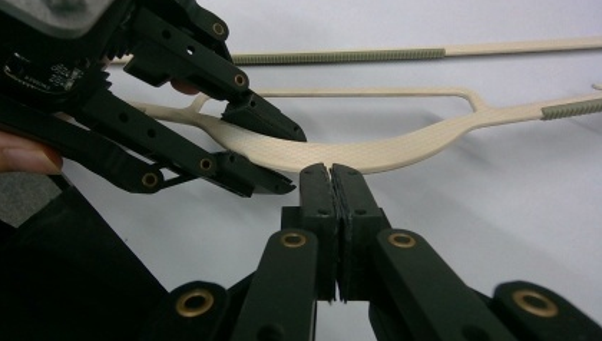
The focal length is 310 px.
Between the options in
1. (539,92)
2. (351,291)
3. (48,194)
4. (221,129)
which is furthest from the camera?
(48,194)

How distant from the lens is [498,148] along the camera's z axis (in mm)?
173

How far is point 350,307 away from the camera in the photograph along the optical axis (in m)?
0.146

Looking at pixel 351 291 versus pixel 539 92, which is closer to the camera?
pixel 351 291

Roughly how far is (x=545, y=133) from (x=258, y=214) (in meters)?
0.166

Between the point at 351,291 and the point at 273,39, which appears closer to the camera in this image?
the point at 351,291

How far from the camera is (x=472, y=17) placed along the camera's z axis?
21.7 centimetres

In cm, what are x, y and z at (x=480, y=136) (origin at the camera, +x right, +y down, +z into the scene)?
(10.3, -1.9, 17.7)

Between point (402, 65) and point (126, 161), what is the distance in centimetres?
17.4

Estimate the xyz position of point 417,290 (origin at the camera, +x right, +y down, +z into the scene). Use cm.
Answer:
(2.0, 2.1, 5.4)

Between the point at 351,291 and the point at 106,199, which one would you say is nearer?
the point at 351,291

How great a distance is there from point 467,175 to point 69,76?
180 millimetres

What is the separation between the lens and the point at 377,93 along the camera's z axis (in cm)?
19.4

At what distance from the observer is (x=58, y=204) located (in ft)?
0.996

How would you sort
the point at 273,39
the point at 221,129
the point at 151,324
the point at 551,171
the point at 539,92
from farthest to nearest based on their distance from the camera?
1. the point at 273,39
2. the point at 539,92
3. the point at 551,171
4. the point at 221,129
5. the point at 151,324

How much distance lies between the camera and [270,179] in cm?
14.8

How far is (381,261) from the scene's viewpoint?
66mm

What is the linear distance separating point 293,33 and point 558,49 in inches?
6.85

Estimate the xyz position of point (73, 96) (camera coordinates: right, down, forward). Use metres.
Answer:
(-0.074, -0.024, 0.100)

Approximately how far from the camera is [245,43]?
0.229 m

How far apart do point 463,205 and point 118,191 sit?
0.196m

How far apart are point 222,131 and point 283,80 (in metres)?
0.082

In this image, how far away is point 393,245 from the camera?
2.61 inches
